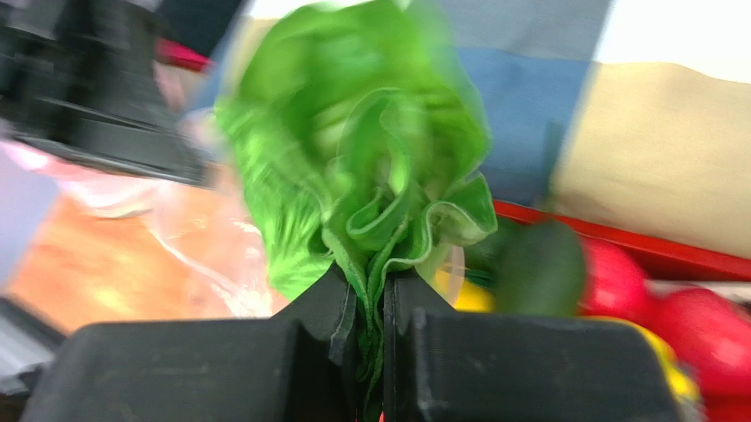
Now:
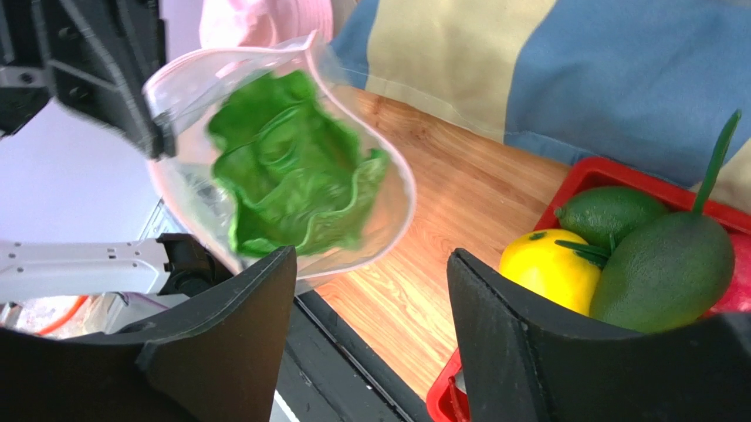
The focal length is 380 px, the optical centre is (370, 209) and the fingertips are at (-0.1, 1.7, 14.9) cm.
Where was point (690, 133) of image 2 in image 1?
[525, 153]
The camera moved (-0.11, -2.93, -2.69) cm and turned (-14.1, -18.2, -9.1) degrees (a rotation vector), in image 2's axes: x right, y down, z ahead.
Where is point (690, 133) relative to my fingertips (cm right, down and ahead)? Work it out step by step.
Same point in image 1: (525, 153)
Lens distortion: small
Corrected for the turn = (525, 153) rotated by (14.1, 18.2, 9.1) degrees = (731, 72)
Disparity in y = 72 - 133 = -61 px
Pixels from centre = 72 - 209 = -137 px
Depth = (focal length * move down - pixels from centre * move ahead) / disparity = (380 * (-2.93) - (-137) * (-2.69)) / (-61) = (-1113.4 - 368.53) / (-61) = -1481.93 / (-61) = 24.3 cm
Right of the camera ~ 20.8 cm
Down from the camera ~ -4.9 cm
From the fingertips = (right, down, depth) - fingertips = (20.8, -4.9, 24.3) - (-0.1, 1.7, 14.9) = (20.9, -6.6, 9.4) cm
Is that point where the fingertips would close? no
